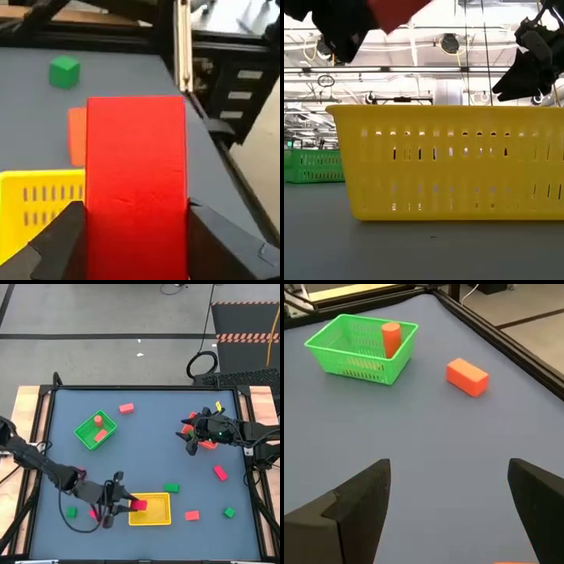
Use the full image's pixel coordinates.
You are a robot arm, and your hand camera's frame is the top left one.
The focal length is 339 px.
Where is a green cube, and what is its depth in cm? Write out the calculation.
Pixel: (63, 70)
Edges: (65, 55), (65, 88)
Size in pixels = 88 - 55 = 33 px
True size ≈ 4.4 cm
Depth = focal length × true size / size in pixels = 339 × 4.4 / 33 = 45.2 cm
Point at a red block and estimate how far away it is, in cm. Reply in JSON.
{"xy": [135, 196], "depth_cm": 10.8}
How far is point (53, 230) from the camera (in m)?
0.083
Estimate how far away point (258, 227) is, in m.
0.311
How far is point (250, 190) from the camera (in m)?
0.348
